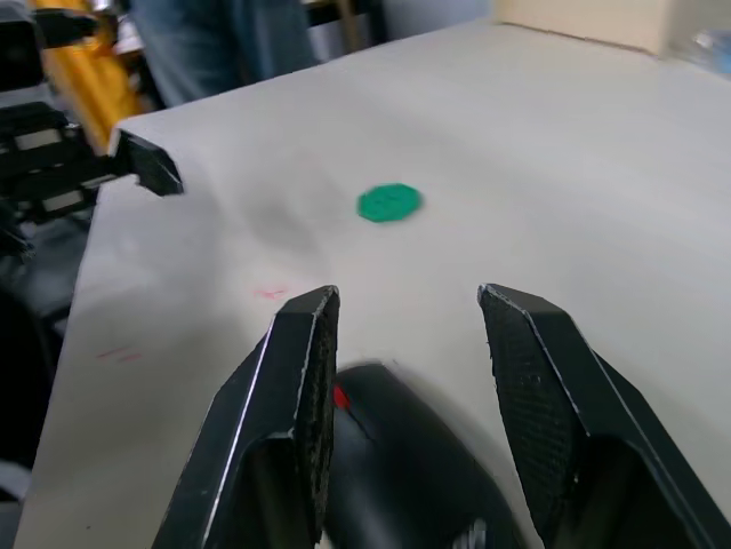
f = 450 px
The mouse located at (400,469) nearer to the lens than pixel (568,519)?
[A] No
[B] Yes
[A]

For this photo, is pixel (580,367) or pixel (279,199) closer to the camera?
[A] pixel (580,367)
[B] pixel (279,199)
[A]

Let me know the depth of pixel (394,383).
[A] 4 inches
[B] 16 inches
[C] 33 inches
[D] 8 inches
[D]

Tell me the distance from the camera to pixel (46,492).
[A] 16 inches
[B] 29 inches
[C] 8 inches
[C]

Estimate depth: pixel (122,146).
[A] 18 inches
[B] 11 inches
[B]

